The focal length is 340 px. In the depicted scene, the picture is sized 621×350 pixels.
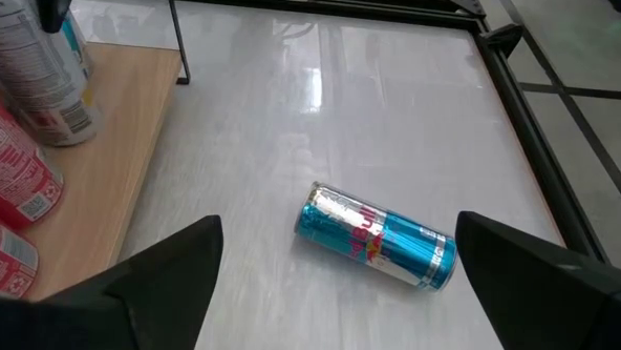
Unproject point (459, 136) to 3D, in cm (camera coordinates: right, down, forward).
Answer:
(19.2, -5.0, 43.6)

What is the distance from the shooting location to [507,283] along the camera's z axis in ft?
0.280

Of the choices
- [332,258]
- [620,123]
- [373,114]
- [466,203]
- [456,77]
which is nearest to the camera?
[332,258]

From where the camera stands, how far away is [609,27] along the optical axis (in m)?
2.488

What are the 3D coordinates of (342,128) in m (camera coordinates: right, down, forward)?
(0.039, -0.057, 0.421)

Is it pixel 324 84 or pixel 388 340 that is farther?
pixel 324 84

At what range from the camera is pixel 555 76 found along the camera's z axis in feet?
6.805

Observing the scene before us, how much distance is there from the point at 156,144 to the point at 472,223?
1.168 ft

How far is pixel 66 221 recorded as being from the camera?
257 mm

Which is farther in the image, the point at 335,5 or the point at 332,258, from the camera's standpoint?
the point at 335,5

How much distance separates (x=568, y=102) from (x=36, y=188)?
2419mm

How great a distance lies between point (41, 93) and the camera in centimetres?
24.3

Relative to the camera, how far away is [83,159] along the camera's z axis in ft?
0.970

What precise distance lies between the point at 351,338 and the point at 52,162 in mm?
279

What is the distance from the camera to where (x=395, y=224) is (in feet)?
0.968

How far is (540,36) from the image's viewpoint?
7.643 feet

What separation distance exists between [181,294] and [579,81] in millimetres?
2669

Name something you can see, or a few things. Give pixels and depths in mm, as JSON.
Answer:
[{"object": "blue can", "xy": [378, 239], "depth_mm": 288}]
